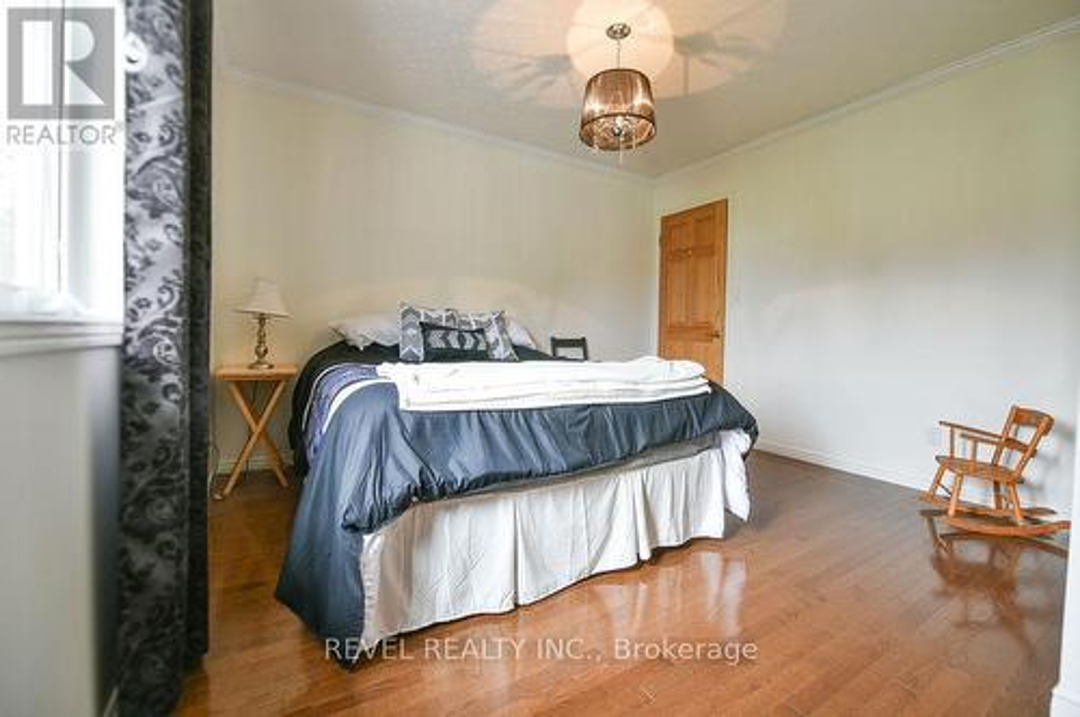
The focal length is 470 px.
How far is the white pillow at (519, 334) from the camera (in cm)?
358.9
